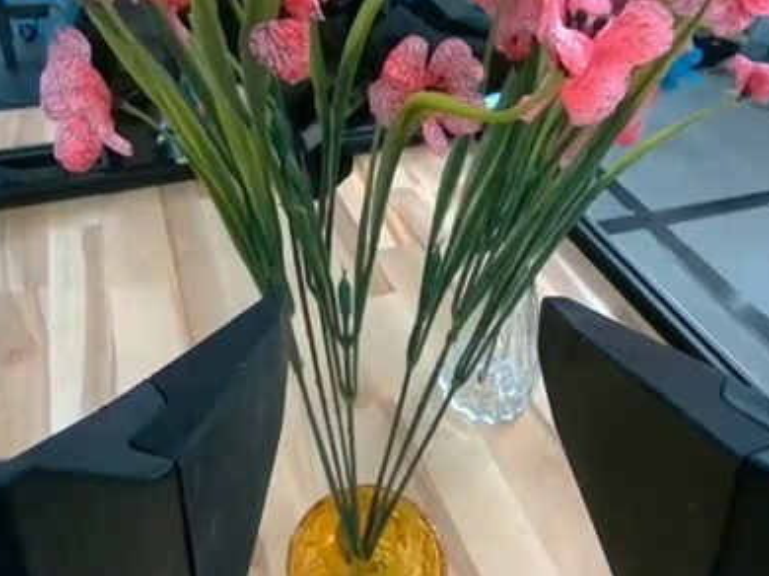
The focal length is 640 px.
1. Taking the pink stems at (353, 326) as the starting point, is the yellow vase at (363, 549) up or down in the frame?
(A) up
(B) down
B
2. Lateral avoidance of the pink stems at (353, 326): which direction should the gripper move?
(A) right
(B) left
A
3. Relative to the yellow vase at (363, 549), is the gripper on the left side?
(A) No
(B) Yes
A
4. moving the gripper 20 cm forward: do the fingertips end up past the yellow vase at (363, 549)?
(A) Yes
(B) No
A
